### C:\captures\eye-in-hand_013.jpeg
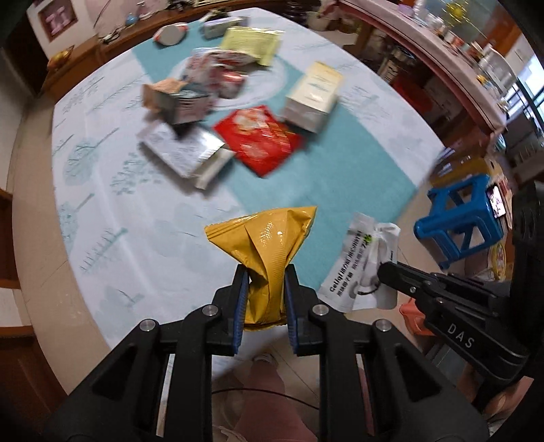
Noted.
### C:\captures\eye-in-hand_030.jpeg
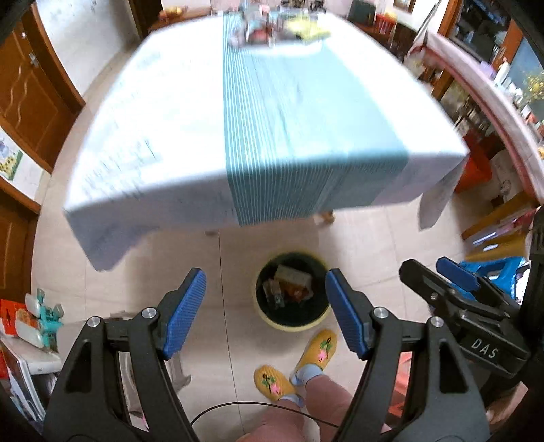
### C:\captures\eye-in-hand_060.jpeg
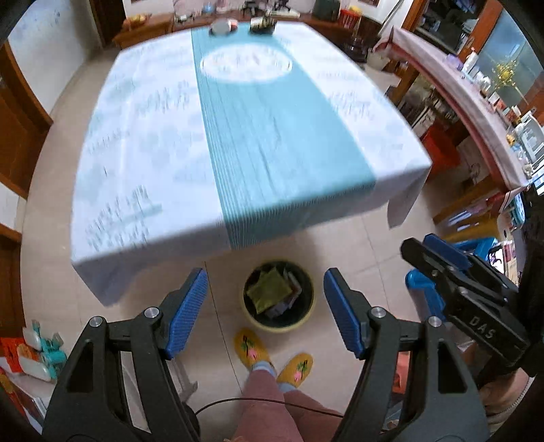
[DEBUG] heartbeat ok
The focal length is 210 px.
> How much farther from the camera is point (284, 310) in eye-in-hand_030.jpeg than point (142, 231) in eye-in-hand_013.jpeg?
497 mm.
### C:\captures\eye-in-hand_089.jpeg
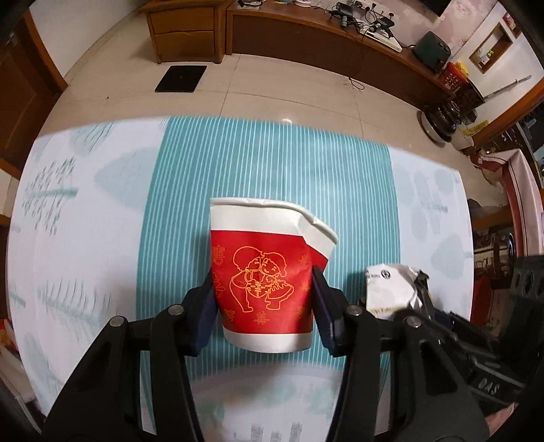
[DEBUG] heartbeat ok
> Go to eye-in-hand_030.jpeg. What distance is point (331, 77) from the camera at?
291 mm.
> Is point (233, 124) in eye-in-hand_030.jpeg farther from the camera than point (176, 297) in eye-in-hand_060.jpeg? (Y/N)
Y.
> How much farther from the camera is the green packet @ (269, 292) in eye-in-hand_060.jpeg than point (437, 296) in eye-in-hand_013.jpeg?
672 mm.
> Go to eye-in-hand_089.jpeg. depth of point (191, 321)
71 mm.
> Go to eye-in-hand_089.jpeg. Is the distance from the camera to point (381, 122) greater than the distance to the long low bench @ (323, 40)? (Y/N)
Y.
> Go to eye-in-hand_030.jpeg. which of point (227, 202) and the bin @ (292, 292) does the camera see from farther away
The bin @ (292, 292).
